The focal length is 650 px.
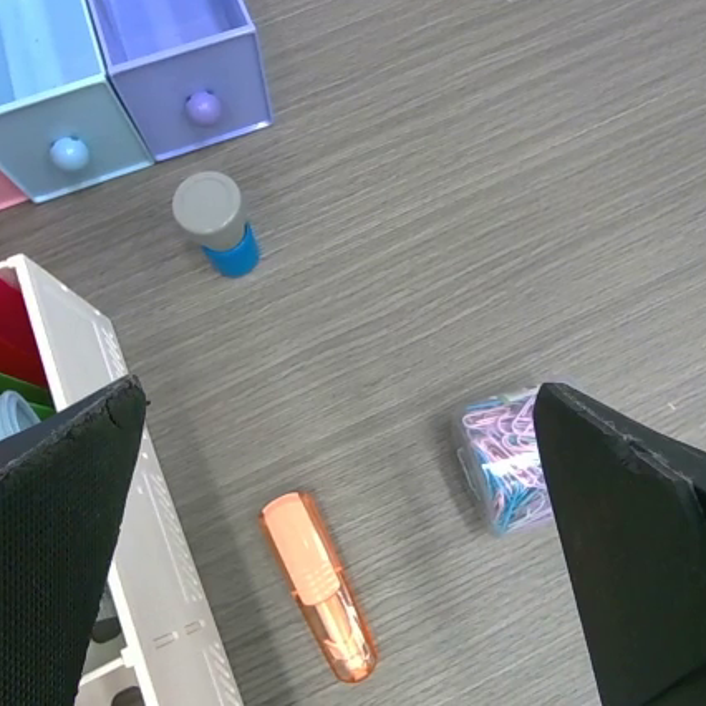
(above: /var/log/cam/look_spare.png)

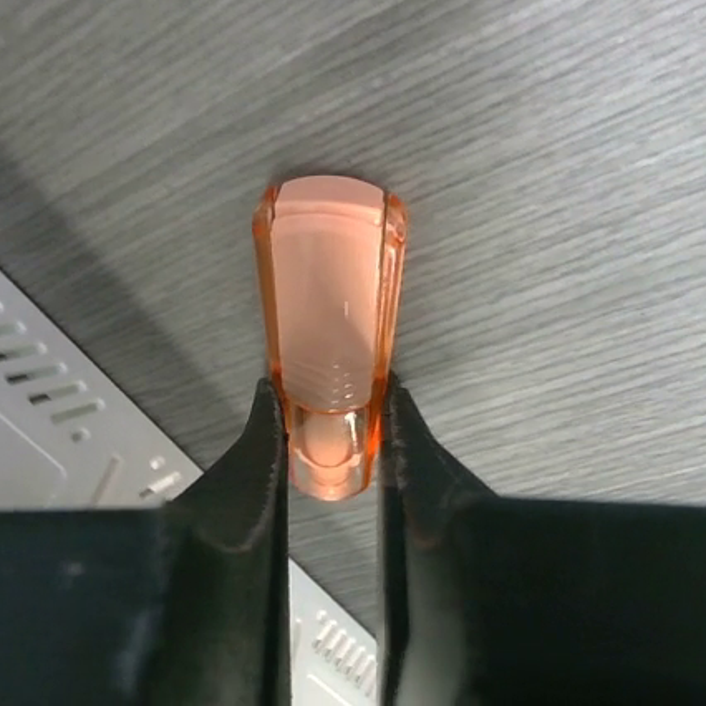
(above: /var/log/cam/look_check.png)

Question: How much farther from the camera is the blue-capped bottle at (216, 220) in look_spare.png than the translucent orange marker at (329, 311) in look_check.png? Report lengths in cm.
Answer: 17.3 centimeters

